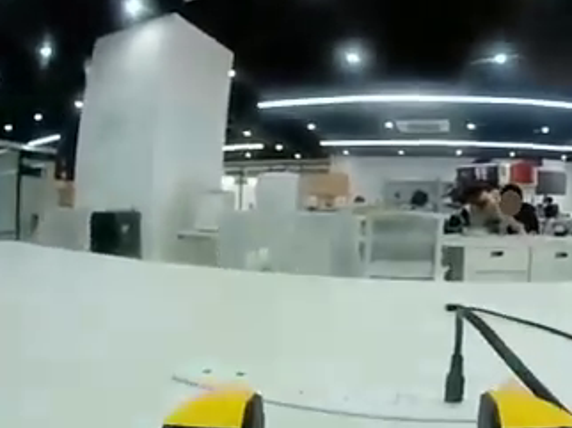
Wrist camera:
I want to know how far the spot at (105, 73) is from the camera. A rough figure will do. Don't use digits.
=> Nine feet.
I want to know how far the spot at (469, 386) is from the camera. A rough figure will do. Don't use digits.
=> One foot.
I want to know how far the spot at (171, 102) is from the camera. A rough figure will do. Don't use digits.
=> Nine feet.
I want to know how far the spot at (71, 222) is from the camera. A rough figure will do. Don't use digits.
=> Five feet.
